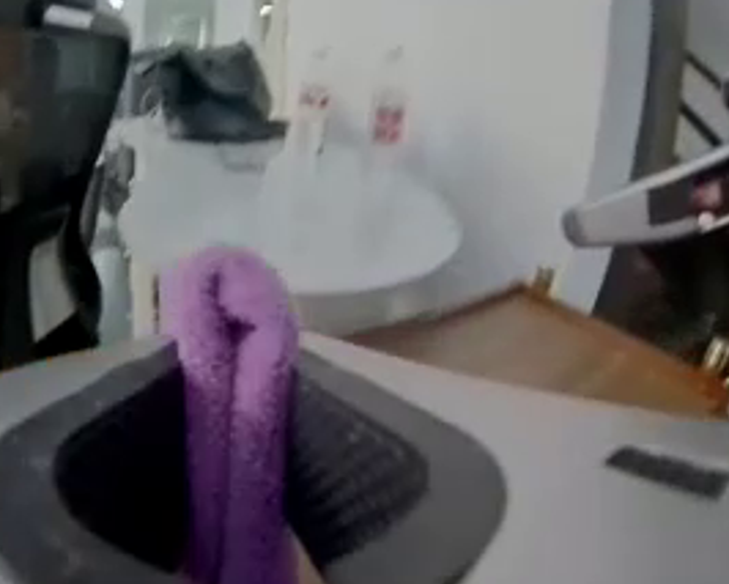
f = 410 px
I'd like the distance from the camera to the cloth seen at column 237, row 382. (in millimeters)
91 millimeters
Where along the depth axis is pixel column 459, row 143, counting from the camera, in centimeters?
75.8 centimeters
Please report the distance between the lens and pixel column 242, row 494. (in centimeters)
9.9 centimeters
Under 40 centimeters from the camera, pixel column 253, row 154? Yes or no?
no
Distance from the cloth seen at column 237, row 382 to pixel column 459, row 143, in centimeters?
75.3 centimeters
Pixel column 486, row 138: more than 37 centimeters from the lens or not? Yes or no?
yes
